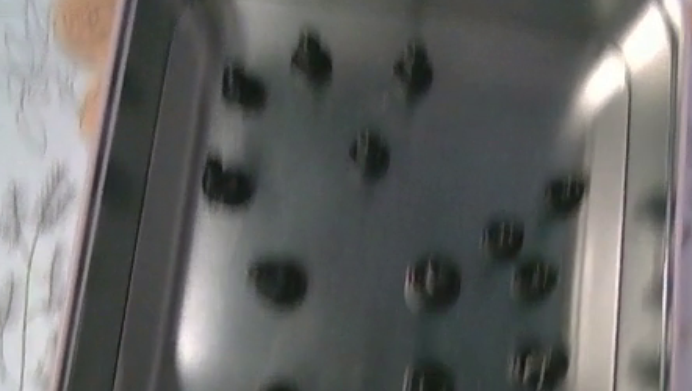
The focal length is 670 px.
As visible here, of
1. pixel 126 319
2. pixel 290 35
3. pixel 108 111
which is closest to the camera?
pixel 108 111

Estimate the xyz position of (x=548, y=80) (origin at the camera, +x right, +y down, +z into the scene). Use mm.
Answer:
(81, -46, 264)

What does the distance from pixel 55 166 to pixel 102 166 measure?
0.063 metres

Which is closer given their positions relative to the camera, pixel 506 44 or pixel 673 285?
pixel 673 285

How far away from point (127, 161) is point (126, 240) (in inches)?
1.06

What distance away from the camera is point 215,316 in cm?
24.7

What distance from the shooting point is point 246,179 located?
25.7 cm

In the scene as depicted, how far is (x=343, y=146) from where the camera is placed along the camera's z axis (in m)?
0.260

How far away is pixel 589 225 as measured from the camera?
0.251 meters

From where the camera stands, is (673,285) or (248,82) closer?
(673,285)

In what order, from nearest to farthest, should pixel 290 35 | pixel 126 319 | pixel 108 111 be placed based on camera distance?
pixel 108 111 → pixel 126 319 → pixel 290 35

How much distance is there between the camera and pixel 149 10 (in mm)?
240

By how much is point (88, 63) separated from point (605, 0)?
0.195 m

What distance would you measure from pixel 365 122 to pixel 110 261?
0.103m

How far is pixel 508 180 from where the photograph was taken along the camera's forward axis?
25.6 cm

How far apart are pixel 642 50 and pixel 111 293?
211mm

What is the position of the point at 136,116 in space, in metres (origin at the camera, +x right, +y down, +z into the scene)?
(-0.070, -0.026, 0.241)

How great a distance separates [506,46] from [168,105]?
13.2 centimetres

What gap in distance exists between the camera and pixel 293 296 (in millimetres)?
247

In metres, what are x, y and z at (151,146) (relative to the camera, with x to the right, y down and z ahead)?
(-0.070, -0.017, 0.256)

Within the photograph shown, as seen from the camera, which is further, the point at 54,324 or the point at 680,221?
the point at 54,324

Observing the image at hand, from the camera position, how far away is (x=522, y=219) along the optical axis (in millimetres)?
253

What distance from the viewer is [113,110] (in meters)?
0.216
